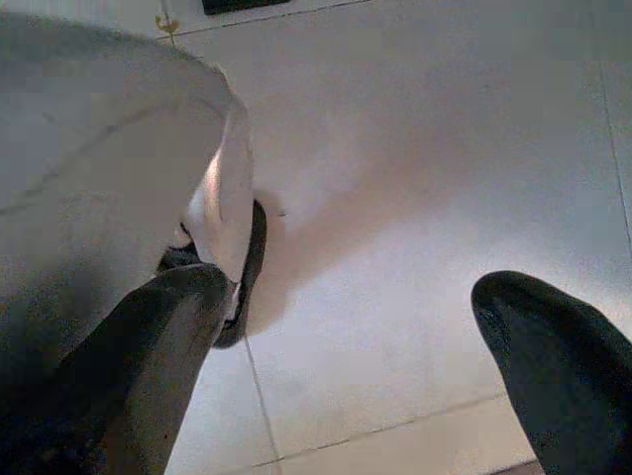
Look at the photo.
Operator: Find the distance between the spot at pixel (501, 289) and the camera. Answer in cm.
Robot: 9.1 centimeters
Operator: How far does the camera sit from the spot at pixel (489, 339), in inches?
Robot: 3.9 inches
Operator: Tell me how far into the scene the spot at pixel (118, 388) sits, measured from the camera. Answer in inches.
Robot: 2.3 inches
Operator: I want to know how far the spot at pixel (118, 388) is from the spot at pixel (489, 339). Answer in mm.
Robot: 80 millimeters
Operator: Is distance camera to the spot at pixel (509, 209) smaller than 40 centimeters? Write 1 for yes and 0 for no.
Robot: 0
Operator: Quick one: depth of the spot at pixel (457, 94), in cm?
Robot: 51.5 centimeters
